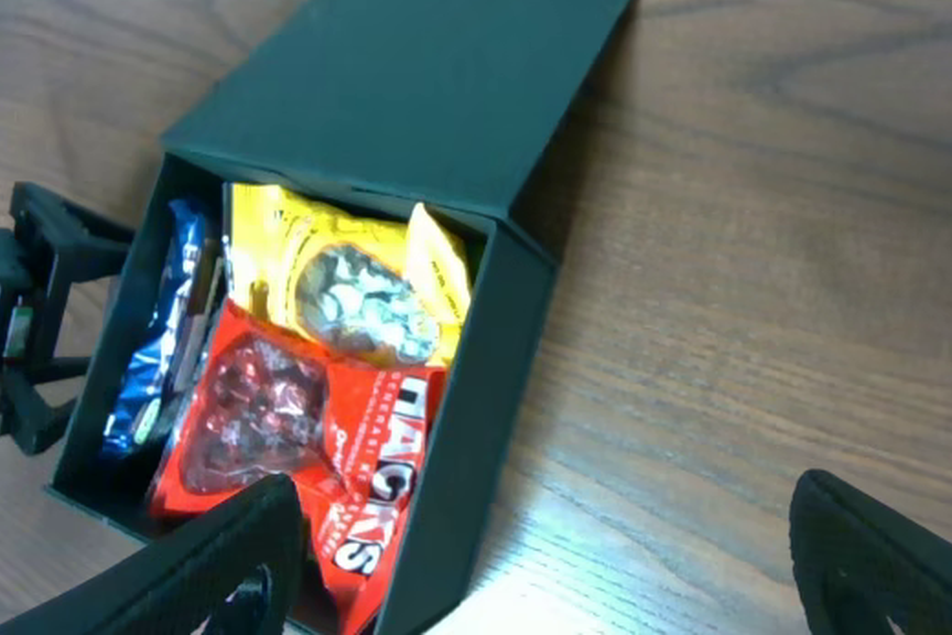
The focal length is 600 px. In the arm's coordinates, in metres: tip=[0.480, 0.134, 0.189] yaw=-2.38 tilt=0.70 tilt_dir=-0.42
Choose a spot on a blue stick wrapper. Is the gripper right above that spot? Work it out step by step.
Blue stick wrapper: pixel (145, 394)
Spot straight below the gripper: (665, 460)
Gap right in the image ≈ -0.250 m
Gap up in the image ≈ 0.028 m
Image right, in the arm's axes = (cos(yaw), sin(yaw)) = (cos(-2.38), sin(-2.38)) = (-0.724, -0.690)
Image up, in the arm's axes = (-sin(yaw), cos(yaw)) = (0.690, -0.724)
Move = gap right * image right + gap up * image up = -0.250 * (-0.724, -0.690) + 0.028 * (0.690, -0.724) = (0.200, 0.152) m
Goal = tip + move = (0.480, 0.134) + (0.200, 0.152) = (0.680, 0.286) m
Length of the move = sqrt(0.200^2 + 0.152^2) = 0.251 m
Lined up (within 0.02 m)? 0.251 >= 0.02, so no
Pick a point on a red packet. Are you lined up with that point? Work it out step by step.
Red packet: pixel (312, 416)
Spot straight below the gripper: (665, 460)
Gap right in the image ≈ -0.150 m
Gap up in the image ≈ 0.018 m
Image right, in the arm's axes = (cos(yaw), sin(yaw)) = (cos(-2.38), sin(-2.38)) = (-0.724, -0.690)
Image up, in the arm's axes = (-sin(yaw), cos(yaw)) = (0.690, -0.724)
Move = gap right * image right + gap up * image up = -0.150 * (-0.724, -0.690) + 0.018 * (0.690, -0.724) = (0.121, 0.090) m
Goal = tip + move = (0.480, 0.134) + (0.121, 0.090) = (0.601, 0.224) m
Length of the move = sqrt(0.121^2 + 0.090^2) = 0.151 m
Lined up (within 0.02 m)? 0.151 >= 0.02, so no
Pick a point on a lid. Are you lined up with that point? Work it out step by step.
Lid: pixel (401, 96)
Spot straight below the gripper: (665, 460)
Gap right in the image ≈ -0.117 m
Gap up in the image ≈ 0.175 m
Image right, in the arm's axes = (cos(yaw), sin(yaw)) = (cos(-2.38), sin(-2.38)) = (-0.724, -0.690)
Image up, in the arm's axes = (-sin(yaw), cos(yaw)) = (0.690, -0.724)
Move = gap right * image right + gap up * image up = -0.117 * (-0.724, -0.690) + 0.175 * (0.690, -0.724) = (0.205, -0.046) m
Goal = tip + move = (0.480, 0.134) + (0.205, -0.046) = (0.685, 0.088) m
Length of the move = sqrt(0.205^2 + (-0.046)^2) = 0.210 m
Lined up (within 0.02 m)? 0.210 >= 0.02, so no
